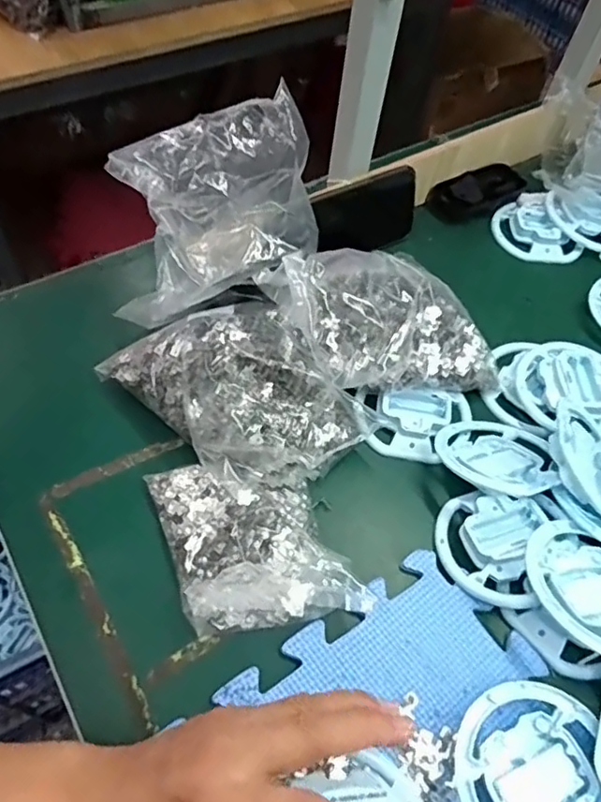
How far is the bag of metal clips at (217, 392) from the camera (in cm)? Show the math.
Edge pixels: (170, 324), (315, 477)
Actual size: about 17.6 cm
Size in pixels = sqrt((315 - 170)^2 + (477 - 324)^2) = 211 px
Focal length: about 590 px
Distance from the camera = focal length * actual size / size in pixels = 590 * 17.6 / 211 = 49.2 cm
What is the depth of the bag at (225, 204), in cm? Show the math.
Edge pixels: (114, 315), (318, 229)
Actual size: about 18.7 cm
Size in pixels = sqrt((318 - 114)^2 + (315 - 229)^2) = 221 px
Distance from the camera = focal length * actual size / size in pixels = 590 * 18.7 / 221 = 49.9 cm
